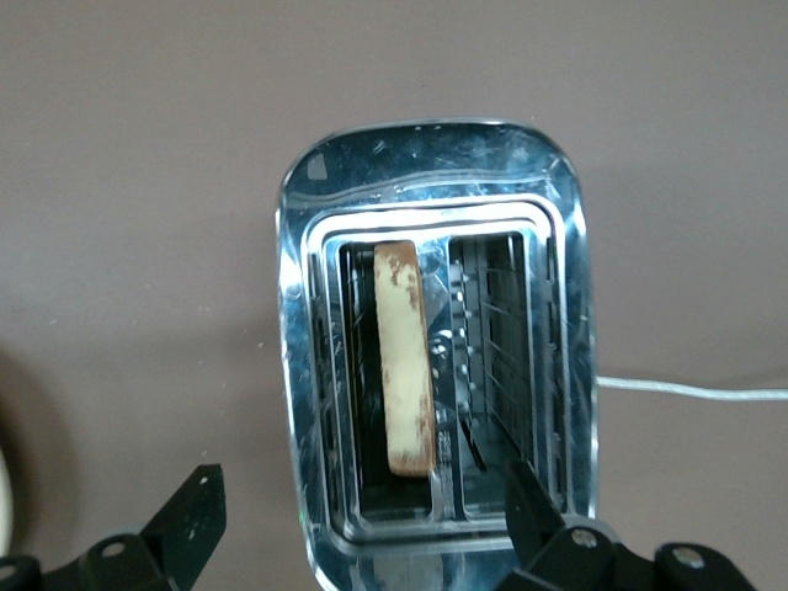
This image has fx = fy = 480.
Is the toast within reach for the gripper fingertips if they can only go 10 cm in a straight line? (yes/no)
yes

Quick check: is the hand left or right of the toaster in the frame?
left

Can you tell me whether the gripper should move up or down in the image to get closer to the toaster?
up

